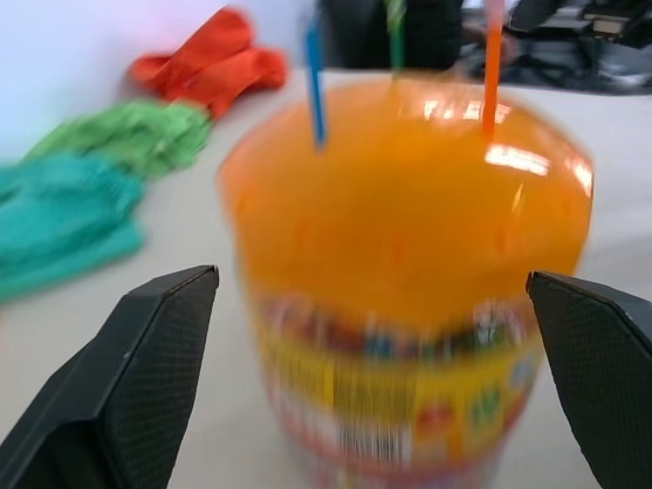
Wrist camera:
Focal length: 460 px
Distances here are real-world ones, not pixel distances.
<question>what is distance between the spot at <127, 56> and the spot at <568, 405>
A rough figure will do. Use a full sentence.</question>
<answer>Measured in 3D, the distance from the spot at <127, 56> to the spot at <568, 405> is 0.77 metres.</answer>
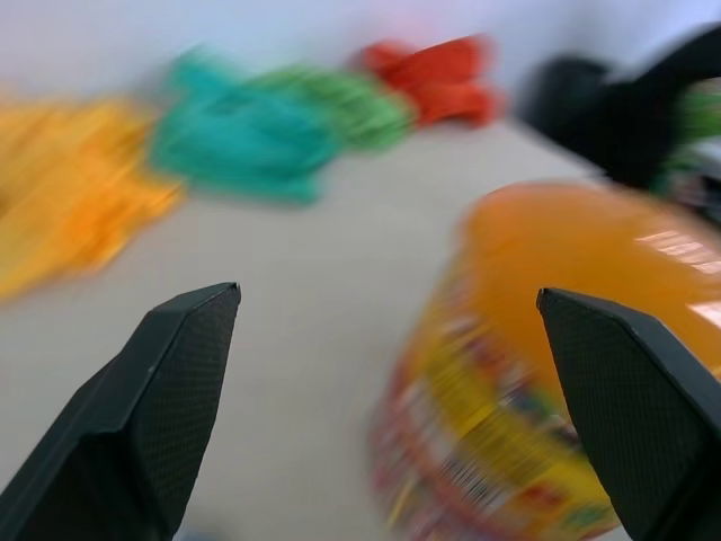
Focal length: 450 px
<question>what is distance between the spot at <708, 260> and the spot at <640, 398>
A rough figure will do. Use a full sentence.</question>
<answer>Measured in 3D, the distance from the spot at <708, 260> to the spot at <640, 398> is 0.10 metres.</answer>
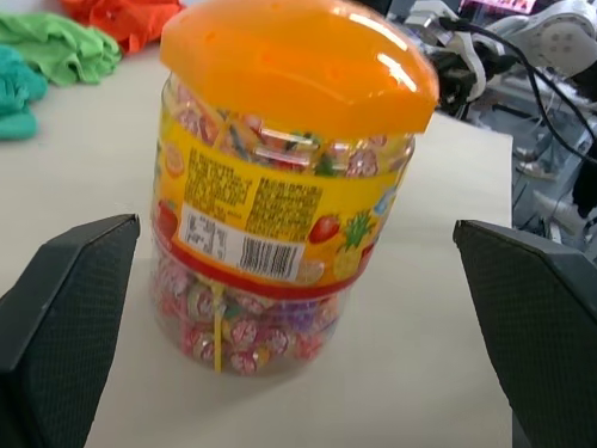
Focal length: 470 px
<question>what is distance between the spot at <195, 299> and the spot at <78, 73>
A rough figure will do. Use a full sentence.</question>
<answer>Measured in 3D, the distance from the spot at <195, 299> to the spot at <78, 73> is 0.49 metres.</answer>
